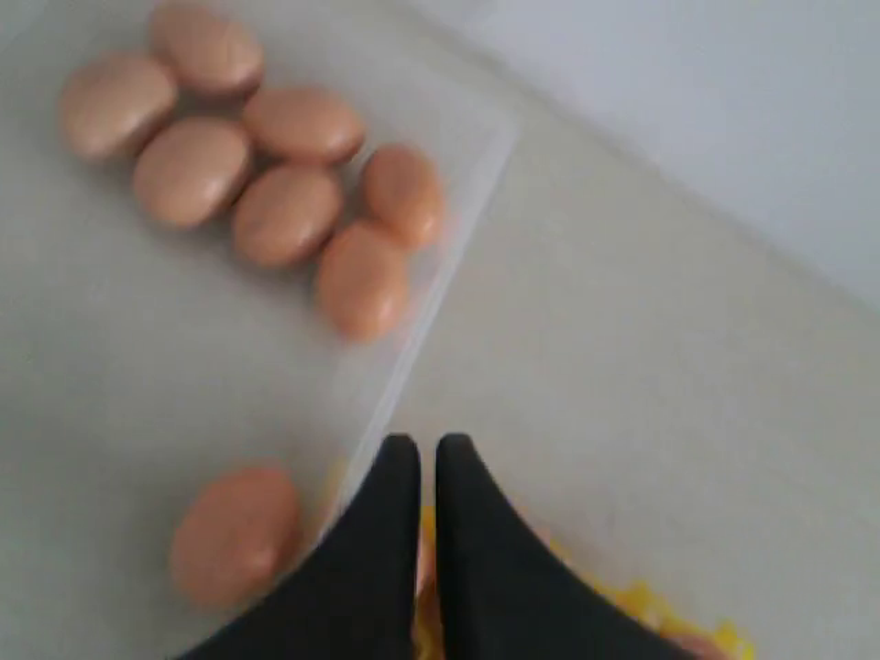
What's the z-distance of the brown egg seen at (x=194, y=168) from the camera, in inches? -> 11.5 in
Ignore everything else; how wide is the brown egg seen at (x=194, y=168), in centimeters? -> 4.0 cm
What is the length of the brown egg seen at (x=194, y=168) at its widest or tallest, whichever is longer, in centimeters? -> 5.7 cm
